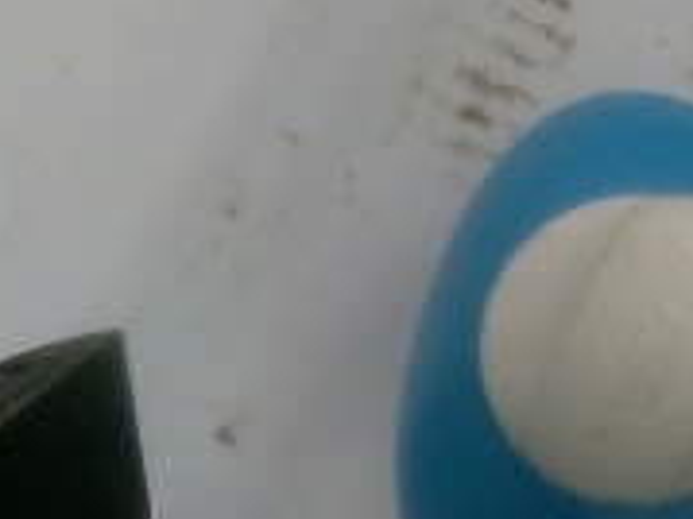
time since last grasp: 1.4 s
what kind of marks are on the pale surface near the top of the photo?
there are small brown specks and smudges, some of them in short streaky rows.
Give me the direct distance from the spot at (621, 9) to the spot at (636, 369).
~21.8 cm
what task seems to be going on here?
it looks like a gripper may be moving near a rounded object to pick it up, though the photo doesn't make that certain.
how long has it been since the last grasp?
it's been 1.4 s since the last grasp.
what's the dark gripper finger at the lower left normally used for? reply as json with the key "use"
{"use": "gripping and holding objects"}
